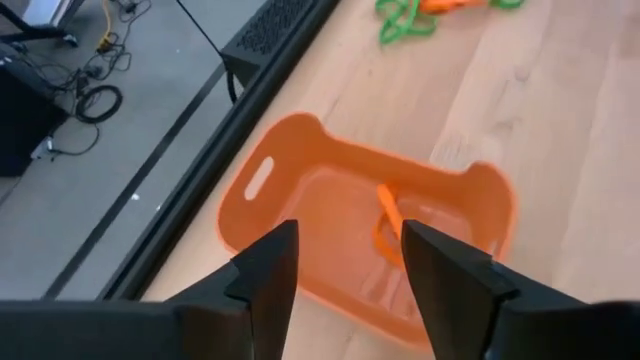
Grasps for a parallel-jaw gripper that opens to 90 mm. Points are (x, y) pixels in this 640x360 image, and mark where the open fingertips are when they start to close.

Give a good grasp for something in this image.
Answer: [[348, 179], [352, 129]]

